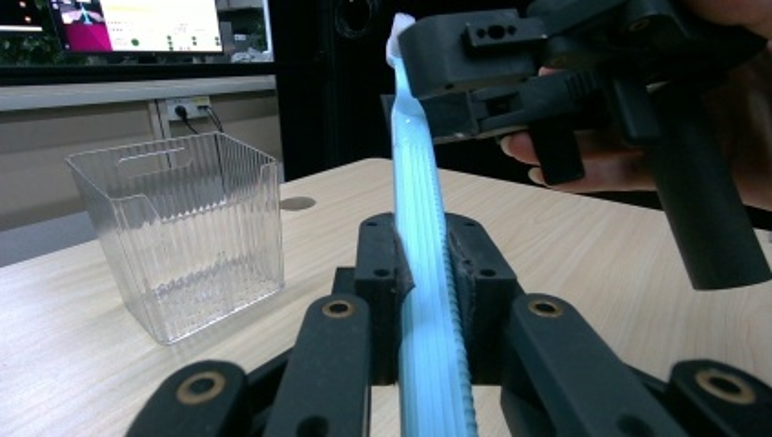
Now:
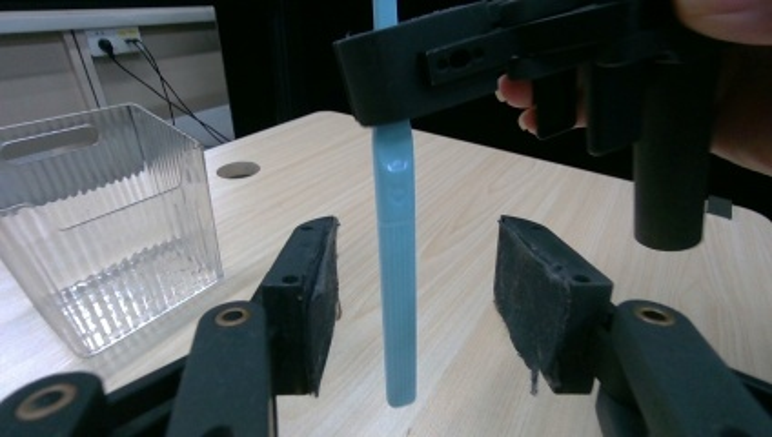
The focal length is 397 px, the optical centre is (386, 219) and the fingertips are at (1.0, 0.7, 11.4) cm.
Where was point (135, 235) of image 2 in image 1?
[213, 250]
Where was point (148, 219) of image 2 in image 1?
[224, 238]
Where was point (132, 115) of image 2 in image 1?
[217, 143]
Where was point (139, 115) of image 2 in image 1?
[223, 142]
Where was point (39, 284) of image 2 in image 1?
[137, 284]
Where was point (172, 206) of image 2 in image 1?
[243, 226]
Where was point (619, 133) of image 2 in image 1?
[649, 120]
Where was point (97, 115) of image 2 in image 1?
[191, 141]
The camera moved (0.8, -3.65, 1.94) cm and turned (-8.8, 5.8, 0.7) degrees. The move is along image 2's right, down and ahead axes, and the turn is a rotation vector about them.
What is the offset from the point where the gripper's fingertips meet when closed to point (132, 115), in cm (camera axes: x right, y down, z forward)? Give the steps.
In image 1: (217, 143)
Lens distortion: small
Corrected for the turn = (217, 143) rotated by (8.8, -5.8, -0.7) degrees = (157, 74)
Shift in y = 74 - 115 = -41 px
Pixels from centre = 74 - 219 = -145 px
Depth = (focal length * move down - pixels from centre * move ahead) / shift = (397 * (-3.65) - (-145) * 1.94) / (-41) = (-1449.05 - (-281.3)) / (-41) = -1167.75 / (-41) = 28.5 cm
Right of the camera ~ -18.5 cm
Down from the camera ~ -7.5 cm
From the fingertips = (right, down, depth) - fingertips = (-18.5, -7.5, 28.5) - (1.0, 0.7, 11.4) = (-19.5, -8.2, 17.1) cm
Is that point where the fingertips would close? no
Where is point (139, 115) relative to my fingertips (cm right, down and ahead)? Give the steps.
In image 1: (223, 142)
Lens distortion: small
Corrected for the turn = (223, 142) rotated by (8.8, -5.8, -0.7) degrees = (164, 73)
Shift in y = 73 - 115 = -42 px
Pixels from centre = 73 - 219 = -146 px
Depth = (focal length * move down - pixels from centre * move ahead) / shift = (397 * (-3.65) - (-146) * 1.94) / (-42) = (-1449.05 - (-283.24)) / (-42) = -1165.81 / (-42) = 27.8 cm
Right of the camera ~ -17.4 cm
Down from the camera ~ -7.4 cm
From the fingertips = (right, down, depth) - fingertips = (-17.4, -7.4, 27.8) - (1.0, 0.7, 11.4) = (-18.4, -8.1, 16.4) cm
Is that point where the fingertips would close? no
